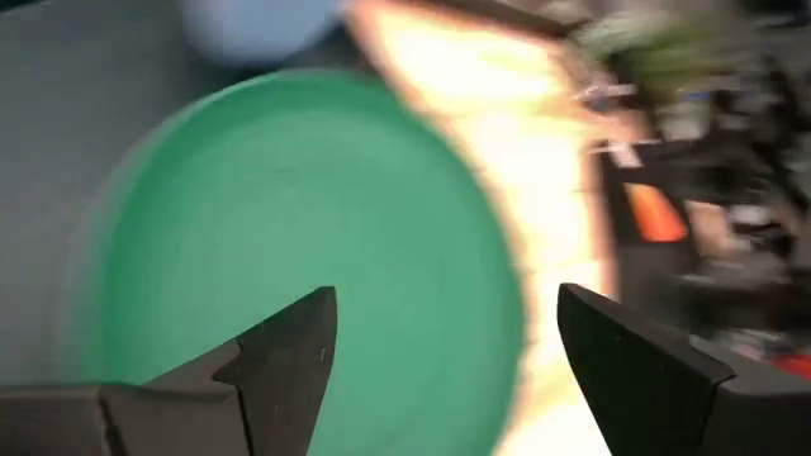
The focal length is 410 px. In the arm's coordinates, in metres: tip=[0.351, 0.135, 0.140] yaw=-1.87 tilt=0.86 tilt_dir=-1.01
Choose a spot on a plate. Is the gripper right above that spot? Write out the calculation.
Plate: at (292, 217)
Where the gripper would land: (270, 321)
Gap right in the picture: about 0.004 m
Gap up in the picture: about 0.058 m
Picture right, in the arm's axes = (cos(yaw), sin(yaw)) = (cos(-1.87), sin(-1.87)) = (-0.295, -0.956)
Picture up, in the arm's axes = (-sin(yaw), cos(yaw)) = (0.956, -0.295)
Move = gap right * picture right + gap up * picture up = 0.004 * (-0.295, -0.956) + 0.058 * (0.956, -0.295) = (0.054, -0.021) m
Target = tip + move = (0.351, 0.135) + (0.054, -0.021) = (0.405, 0.114) m
Length of the move = sqrt(0.054^2 + (-0.021)^2) = 0.058 m
Lined up (within 0.02 m)? 0.058 >= 0.02, so no
